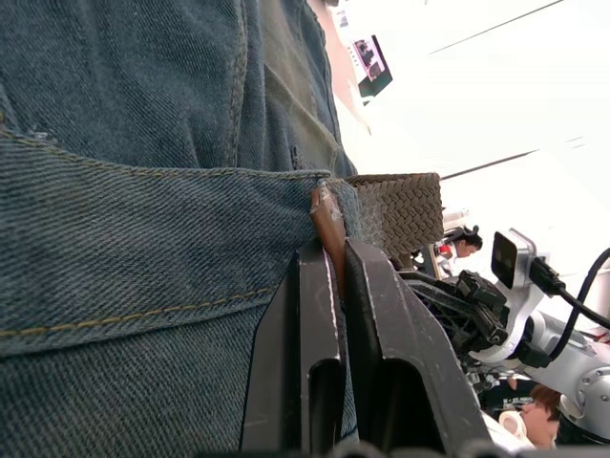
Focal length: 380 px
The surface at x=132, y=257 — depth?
8.6 cm from the camera.
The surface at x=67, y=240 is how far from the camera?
Close to 7.5 cm.
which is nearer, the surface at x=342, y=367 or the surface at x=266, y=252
Pretty sure it's the surface at x=342, y=367.
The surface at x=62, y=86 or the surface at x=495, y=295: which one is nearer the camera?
Looks like the surface at x=62, y=86.
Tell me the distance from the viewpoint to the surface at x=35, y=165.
Maybe 7.5 cm.
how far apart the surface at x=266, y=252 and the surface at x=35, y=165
About 6.0 cm apart.
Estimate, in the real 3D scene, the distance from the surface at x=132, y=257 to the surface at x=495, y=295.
roughly 27.3 cm
